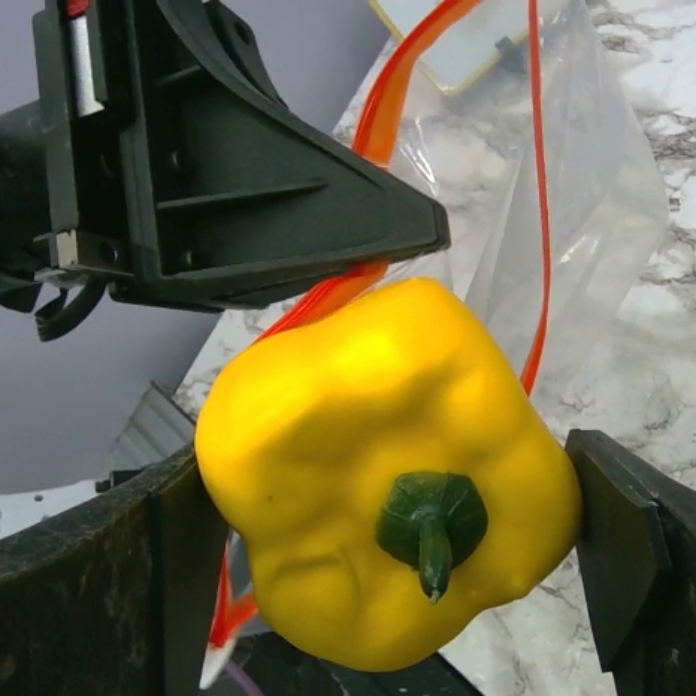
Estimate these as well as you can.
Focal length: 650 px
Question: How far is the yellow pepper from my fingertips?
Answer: 0.033 metres away.

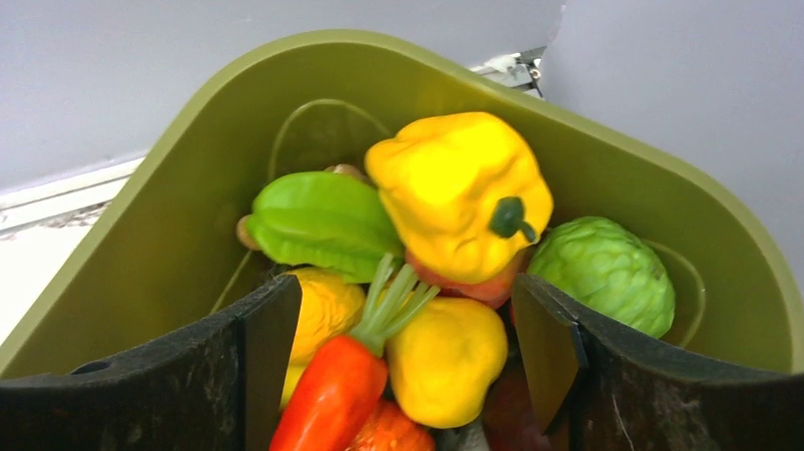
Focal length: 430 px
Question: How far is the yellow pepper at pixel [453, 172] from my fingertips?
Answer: 0.056 metres away.

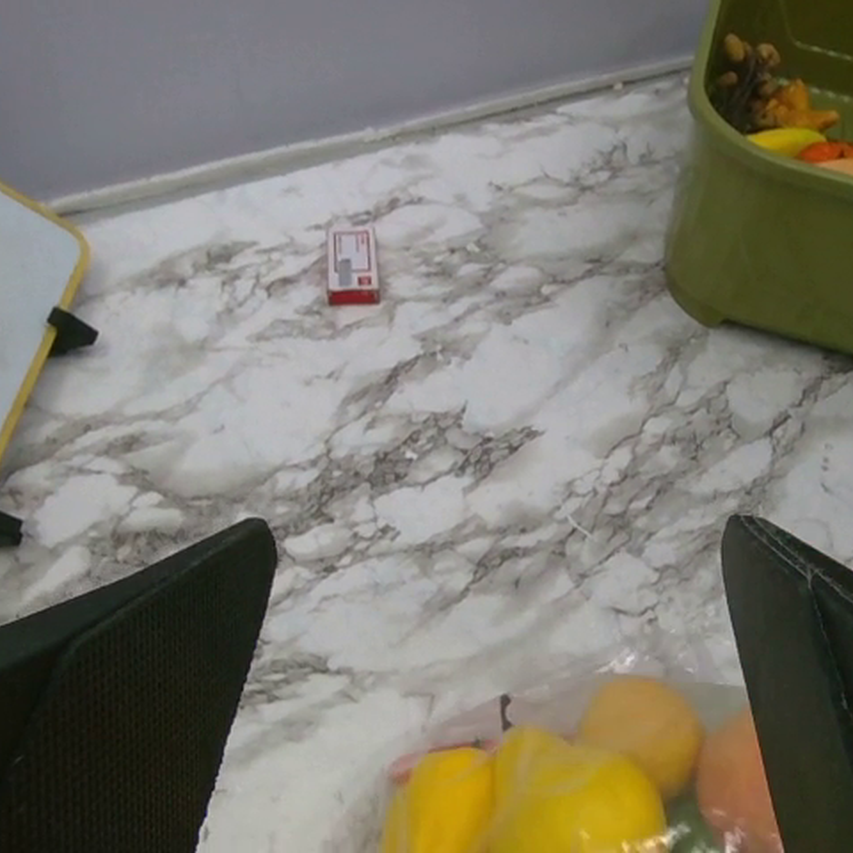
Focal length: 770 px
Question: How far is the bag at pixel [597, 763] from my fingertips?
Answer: 0.192 metres away.

